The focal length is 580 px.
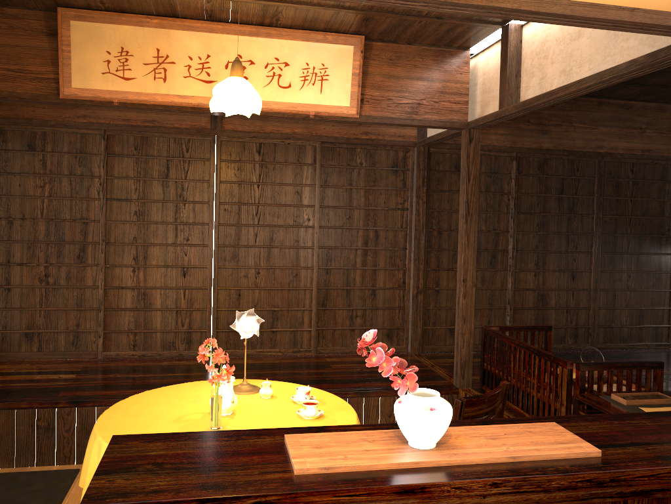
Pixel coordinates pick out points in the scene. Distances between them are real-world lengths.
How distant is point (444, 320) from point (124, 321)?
302 centimetres

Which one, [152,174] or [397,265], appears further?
[397,265]

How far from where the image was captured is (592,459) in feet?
6.09

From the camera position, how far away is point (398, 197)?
18.5 ft

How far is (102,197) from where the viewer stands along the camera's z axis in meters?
5.03

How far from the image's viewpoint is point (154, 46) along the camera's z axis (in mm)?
3905

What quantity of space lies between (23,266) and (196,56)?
2.49 metres

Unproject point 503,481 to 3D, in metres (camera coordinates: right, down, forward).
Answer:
(0.49, 0.72, 1.70)

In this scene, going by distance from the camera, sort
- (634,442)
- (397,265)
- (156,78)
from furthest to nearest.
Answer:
(397,265)
(156,78)
(634,442)

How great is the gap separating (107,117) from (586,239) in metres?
4.79

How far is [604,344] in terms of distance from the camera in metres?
6.06

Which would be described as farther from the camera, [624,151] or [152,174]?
[624,151]

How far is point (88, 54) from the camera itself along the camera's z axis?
12.6 ft

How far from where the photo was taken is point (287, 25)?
4011mm

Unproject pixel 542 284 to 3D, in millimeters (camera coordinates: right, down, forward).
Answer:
(2113, 502, 5919)

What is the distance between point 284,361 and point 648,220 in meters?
4.09

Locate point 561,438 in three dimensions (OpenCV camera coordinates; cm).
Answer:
(77, 69, 198)

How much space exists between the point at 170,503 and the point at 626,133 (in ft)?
19.5

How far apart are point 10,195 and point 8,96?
55.6 inches

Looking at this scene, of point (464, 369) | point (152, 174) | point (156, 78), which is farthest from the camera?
point (152, 174)

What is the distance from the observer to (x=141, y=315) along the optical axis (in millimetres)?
5150

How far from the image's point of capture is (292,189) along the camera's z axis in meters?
5.38
